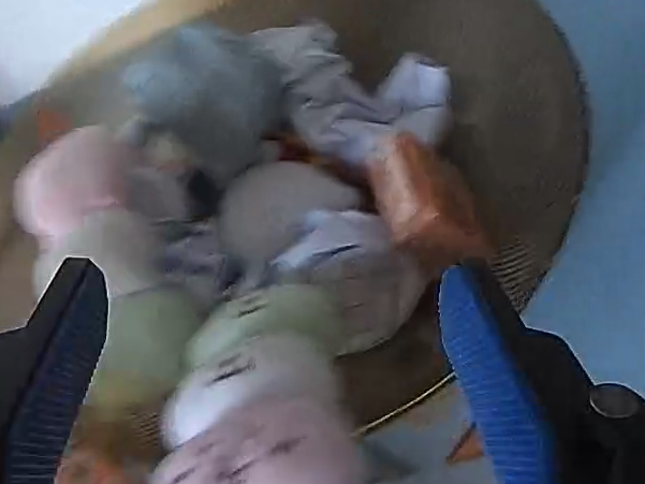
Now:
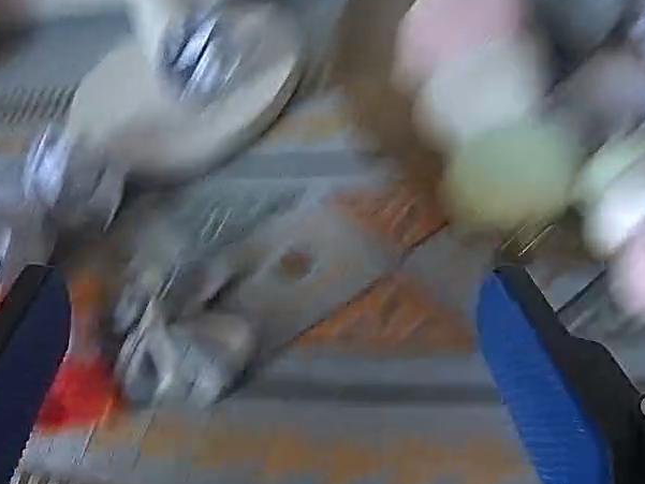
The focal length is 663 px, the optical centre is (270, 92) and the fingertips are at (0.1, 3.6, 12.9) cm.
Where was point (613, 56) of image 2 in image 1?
[270, 168]
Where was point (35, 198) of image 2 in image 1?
out of view
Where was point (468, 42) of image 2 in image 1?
[68, 213]
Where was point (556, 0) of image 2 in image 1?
[188, 127]
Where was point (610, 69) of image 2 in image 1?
[263, 187]
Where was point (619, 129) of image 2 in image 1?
[256, 269]
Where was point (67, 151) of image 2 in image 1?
out of view
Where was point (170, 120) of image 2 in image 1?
out of view
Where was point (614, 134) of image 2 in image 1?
[248, 278]
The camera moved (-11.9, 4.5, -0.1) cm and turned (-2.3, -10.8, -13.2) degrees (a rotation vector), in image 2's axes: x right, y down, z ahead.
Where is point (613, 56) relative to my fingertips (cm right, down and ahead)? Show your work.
Match in image 1: (270, 168)
Lens distortion: too large to triangulate
Estimated depth ≈ 28.9 cm
Right of the camera ≈ 16.5 cm
Down from the camera ≈ -1.7 cm
Offset = (right, down, depth) − fingertips = (16.5, -1.7, 28.9) − (0.1, 3.6, 12.9) = (16.4, -5.3, 16.0) cm
Between the fingers? no
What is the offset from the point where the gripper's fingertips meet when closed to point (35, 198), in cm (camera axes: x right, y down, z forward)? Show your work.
Match in image 1: out of view, so can't triangulate
Estimated depth ≈ 32.6 cm
Right of the camera ≈ -12.2 cm
Down from the camera ≈ 5.5 cm
Offset = (right, down, depth) − fingertips = (-12.2, 5.5, 32.6) − (0.1, 3.6, 12.9) = (-12.3, 1.9, 19.7) cm
Between the fingers? no
